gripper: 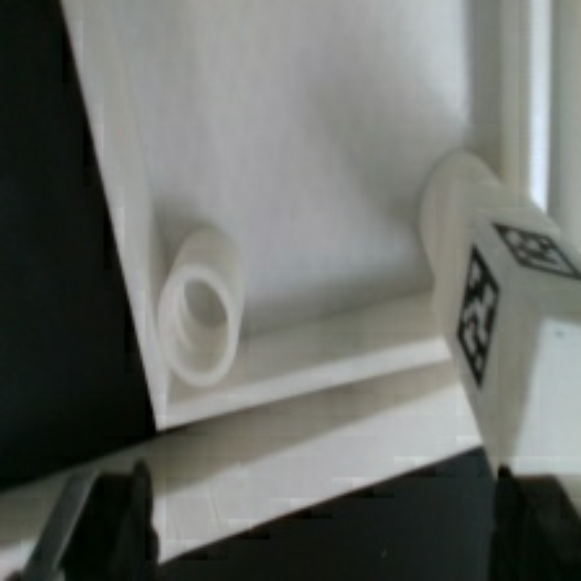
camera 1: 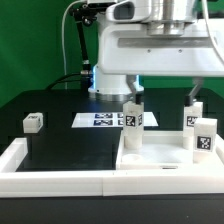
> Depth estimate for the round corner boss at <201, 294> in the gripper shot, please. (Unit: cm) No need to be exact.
about 19 cm
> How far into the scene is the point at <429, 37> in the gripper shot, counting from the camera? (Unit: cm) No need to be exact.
about 17 cm
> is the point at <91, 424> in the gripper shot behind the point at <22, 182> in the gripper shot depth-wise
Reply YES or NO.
YES
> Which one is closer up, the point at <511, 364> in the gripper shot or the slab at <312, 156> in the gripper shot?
the point at <511, 364> in the gripper shot
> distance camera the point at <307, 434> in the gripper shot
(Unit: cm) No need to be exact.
about 18 cm
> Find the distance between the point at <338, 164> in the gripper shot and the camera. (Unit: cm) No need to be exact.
about 18 cm
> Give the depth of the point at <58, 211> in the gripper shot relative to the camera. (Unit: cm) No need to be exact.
about 19 cm
